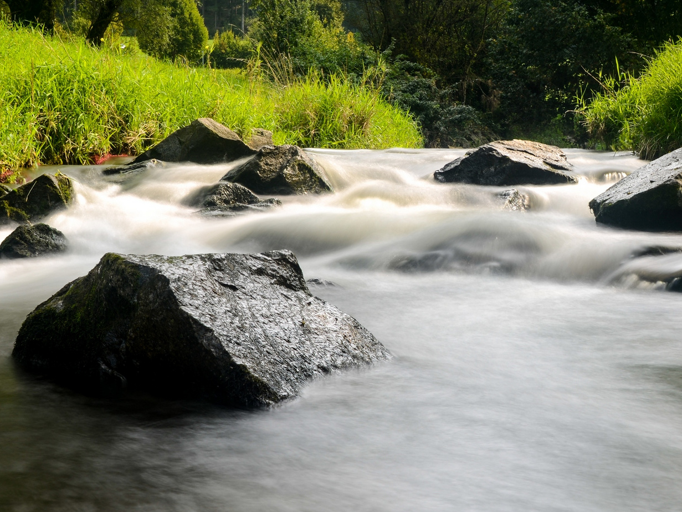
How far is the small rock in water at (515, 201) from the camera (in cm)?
616.8
